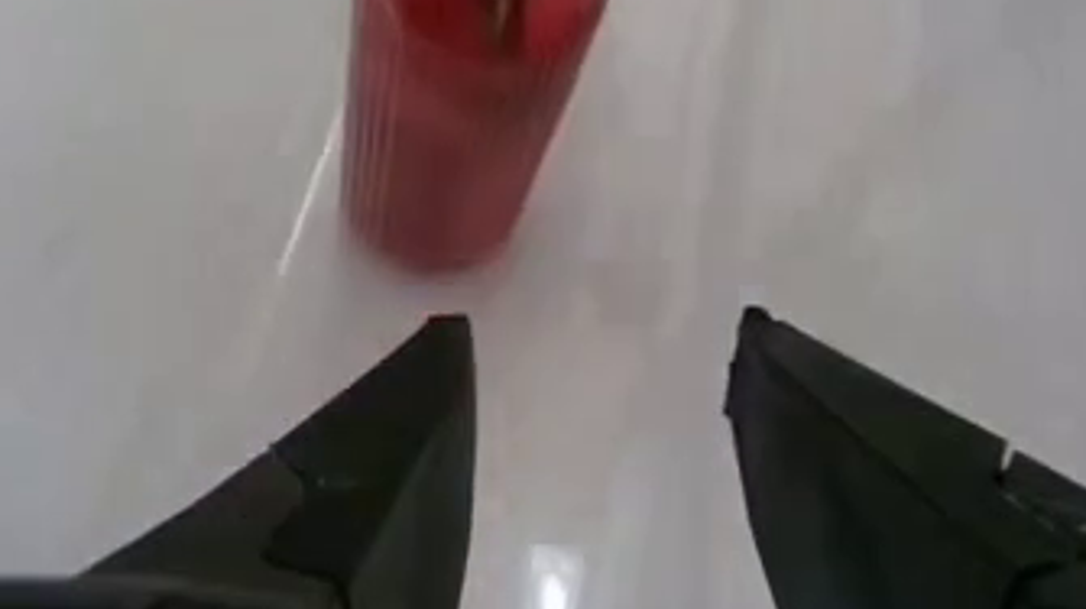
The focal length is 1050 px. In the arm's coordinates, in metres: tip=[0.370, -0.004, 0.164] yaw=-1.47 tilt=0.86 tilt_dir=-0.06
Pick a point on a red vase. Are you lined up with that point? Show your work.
Red vase: pixel (458, 98)
Going straight down, the gripper lands at: (436, 584)
Offset right in the image ≈ -0.008 m, after correcting for the viewing angle (in raw pixels, the point is right of the landing spot)
Offset up in the image ≈ 0.084 m
Image right, in the arm's axes = (cos(yaw), sin(yaw)) = (cos(-1.47), sin(-1.47)) = (0.101, -0.995)
Image up, in the arm's axes = (-sin(yaw), cos(yaw)) = (0.995, 0.101)
Move = offset right · image right + offset up · image up = -0.008 · (0.101, -0.995) + 0.084 · (0.995, 0.101) = (0.083, 0.016) m
Target = tip + move = (0.370, -0.004) + (0.083, 0.016) = (0.453, 0.012) m
Length of the move = √(0.083² + 0.016²) = 0.085 m
Lined up (within 0.02 m)? 0.085 ≥ 0.02, so no
